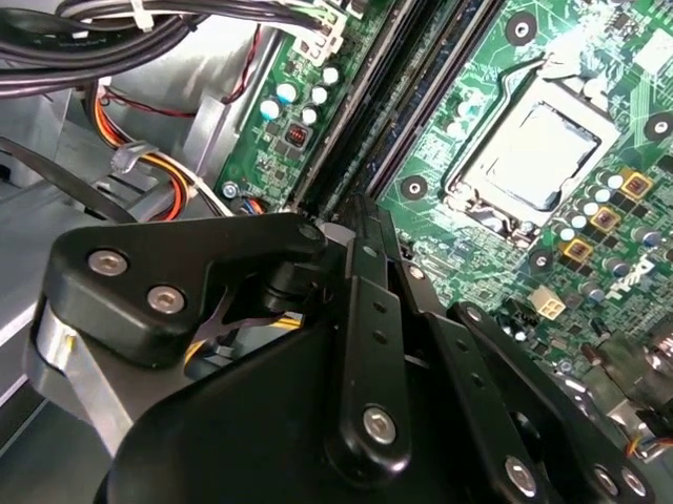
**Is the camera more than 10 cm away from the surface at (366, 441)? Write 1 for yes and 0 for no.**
0

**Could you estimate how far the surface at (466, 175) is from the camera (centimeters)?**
18.6 cm

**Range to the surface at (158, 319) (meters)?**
0.069 m

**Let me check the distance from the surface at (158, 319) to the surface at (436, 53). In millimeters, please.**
146 mm

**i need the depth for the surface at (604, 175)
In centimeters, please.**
18.6 cm

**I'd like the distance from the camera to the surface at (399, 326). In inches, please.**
3.7 in

